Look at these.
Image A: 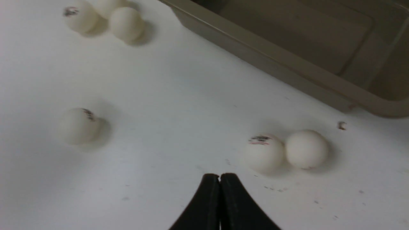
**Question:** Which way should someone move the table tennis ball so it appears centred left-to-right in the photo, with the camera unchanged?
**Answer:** left

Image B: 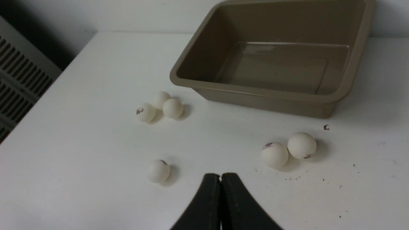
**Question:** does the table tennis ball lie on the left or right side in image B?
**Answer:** right

